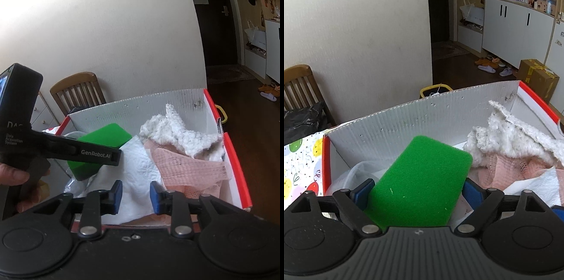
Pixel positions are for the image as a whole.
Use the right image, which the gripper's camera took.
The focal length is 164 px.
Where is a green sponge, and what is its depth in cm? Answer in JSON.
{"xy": [422, 182], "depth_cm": 13.4}
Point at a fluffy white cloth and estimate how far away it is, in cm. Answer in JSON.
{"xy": [518, 138], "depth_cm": 15.2}
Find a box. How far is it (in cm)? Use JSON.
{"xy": [419, 114], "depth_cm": 19.4}
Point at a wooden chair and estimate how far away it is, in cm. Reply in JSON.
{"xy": [289, 93], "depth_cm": 73.7}
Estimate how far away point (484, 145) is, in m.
0.166
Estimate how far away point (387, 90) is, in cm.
107.6
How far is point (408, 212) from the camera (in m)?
0.118
